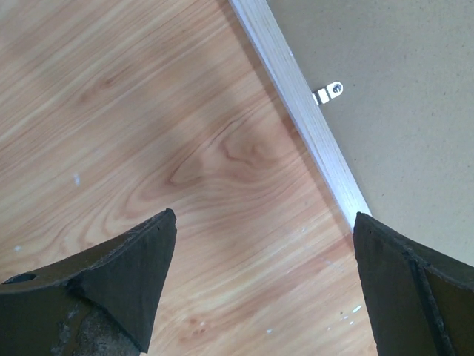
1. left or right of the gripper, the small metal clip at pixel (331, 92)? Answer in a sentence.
It's right for the small metal clip at pixel (331, 92).
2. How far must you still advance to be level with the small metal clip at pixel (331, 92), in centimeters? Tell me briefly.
8.3 centimeters in the pointing direction.
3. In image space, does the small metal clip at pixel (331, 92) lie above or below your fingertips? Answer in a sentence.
The small metal clip at pixel (331, 92) appears above the fingertips in the picture.
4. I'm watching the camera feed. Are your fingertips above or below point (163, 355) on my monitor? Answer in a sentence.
The fingertips appear above point (163, 355) in the image.
